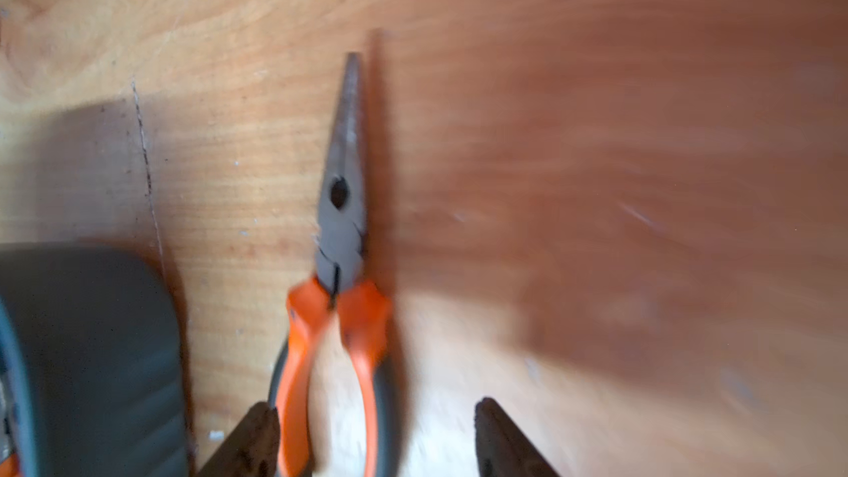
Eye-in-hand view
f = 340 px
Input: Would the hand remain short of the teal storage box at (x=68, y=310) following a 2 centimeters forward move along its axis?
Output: Yes.
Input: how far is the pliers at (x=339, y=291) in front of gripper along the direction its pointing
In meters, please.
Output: Roughly 0.033 meters ahead of the tips.
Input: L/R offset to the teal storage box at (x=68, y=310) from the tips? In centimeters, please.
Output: About 11.2 centimeters to the left.
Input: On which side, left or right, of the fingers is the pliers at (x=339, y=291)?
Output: Left, no doubt.
